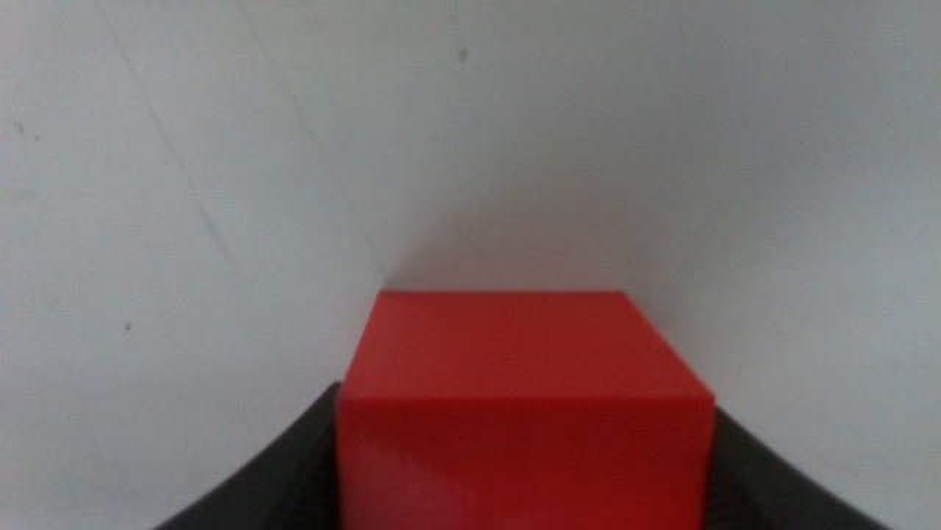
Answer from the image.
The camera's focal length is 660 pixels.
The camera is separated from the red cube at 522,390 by 0.096 m.
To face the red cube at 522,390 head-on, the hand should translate 0.001 m right and 0.020 m up.
